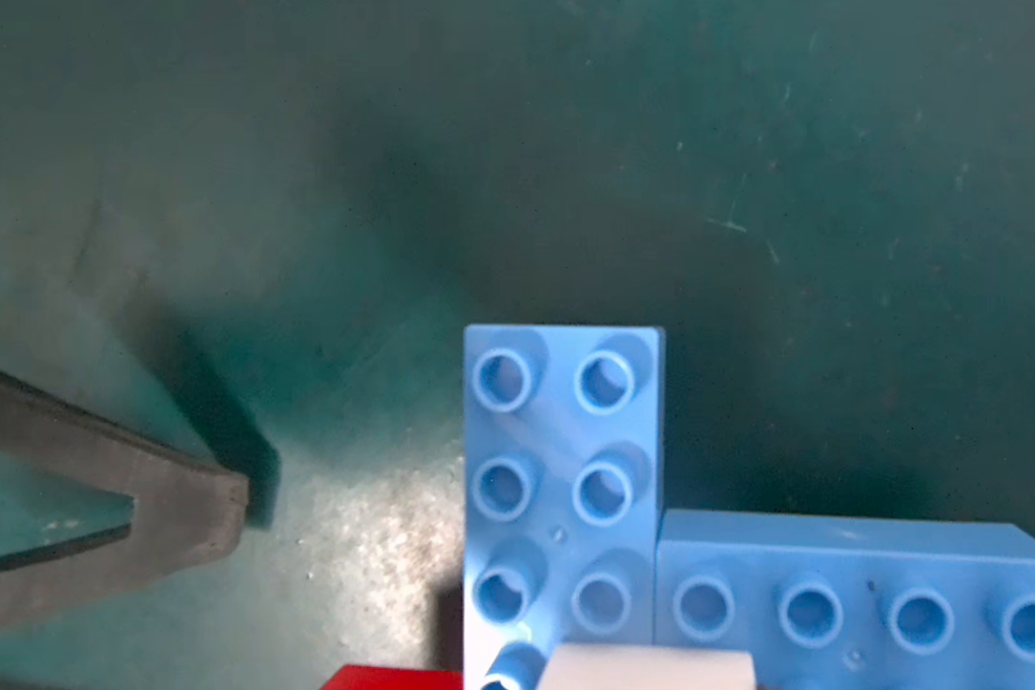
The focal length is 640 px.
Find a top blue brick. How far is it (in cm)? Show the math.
Location: (564, 389)
Endpoints: (466, 527), (657, 528)
Size in pixels = √((657 - 466)² + (528 - 527)²) = 191 px
Actual size ≈ 3.2 cm
Depth = focal length × actual size / size in pixels = 640 × 3.2 / 191 = 10.7 cm
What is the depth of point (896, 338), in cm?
13.7
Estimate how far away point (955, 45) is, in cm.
13.2
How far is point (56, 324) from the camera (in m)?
0.154
